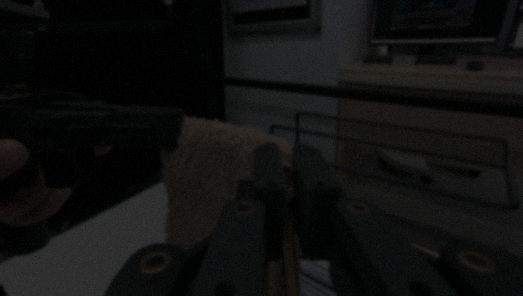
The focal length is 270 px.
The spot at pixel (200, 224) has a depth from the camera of 0.17 m.
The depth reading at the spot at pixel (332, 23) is 1.31 m.
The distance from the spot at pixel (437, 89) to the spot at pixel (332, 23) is 0.57 m.
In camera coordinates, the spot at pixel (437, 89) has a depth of 1.13 m.
